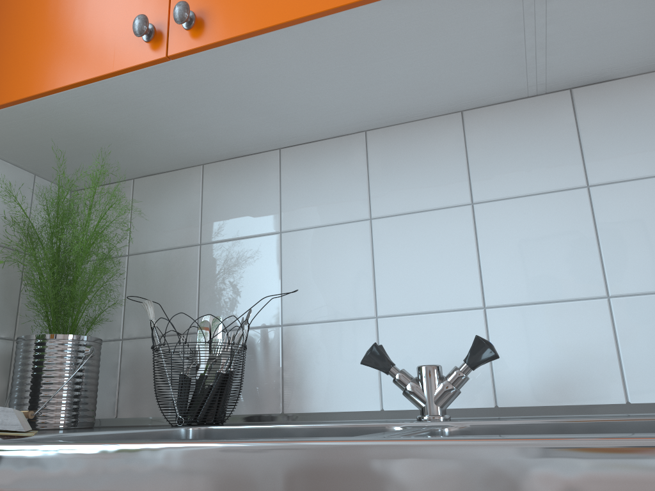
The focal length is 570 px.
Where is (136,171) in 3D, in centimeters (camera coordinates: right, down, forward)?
(-39, -15, 128)

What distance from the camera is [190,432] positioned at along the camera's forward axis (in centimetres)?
89

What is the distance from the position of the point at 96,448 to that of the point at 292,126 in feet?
2.70

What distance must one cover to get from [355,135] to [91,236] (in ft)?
1.76

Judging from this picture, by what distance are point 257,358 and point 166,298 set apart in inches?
10.0

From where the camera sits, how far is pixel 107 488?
0.36 metres

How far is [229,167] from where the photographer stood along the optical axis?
4.01 feet

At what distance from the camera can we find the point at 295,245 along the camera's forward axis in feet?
3.65

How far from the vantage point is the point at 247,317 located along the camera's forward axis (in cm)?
103

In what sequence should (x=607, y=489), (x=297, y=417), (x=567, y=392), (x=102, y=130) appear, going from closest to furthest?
(x=607, y=489) < (x=567, y=392) < (x=297, y=417) < (x=102, y=130)

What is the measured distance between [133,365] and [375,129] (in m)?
0.69

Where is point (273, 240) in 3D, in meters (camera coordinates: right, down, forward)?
(-0.07, 0.00, 1.14)

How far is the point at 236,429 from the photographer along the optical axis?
871 mm

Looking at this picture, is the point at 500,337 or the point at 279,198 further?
the point at 279,198

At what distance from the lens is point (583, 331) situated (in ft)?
2.90

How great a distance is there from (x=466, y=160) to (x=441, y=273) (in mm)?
215

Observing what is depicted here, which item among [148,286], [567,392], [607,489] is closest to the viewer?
[607,489]

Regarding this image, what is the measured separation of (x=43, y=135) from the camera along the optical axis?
1.11 m

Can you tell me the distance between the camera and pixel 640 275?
88 centimetres

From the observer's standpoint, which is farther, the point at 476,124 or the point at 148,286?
the point at 148,286

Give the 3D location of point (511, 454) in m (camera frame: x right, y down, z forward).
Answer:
(0.10, 0.11, 0.28)

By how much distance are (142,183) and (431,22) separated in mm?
764
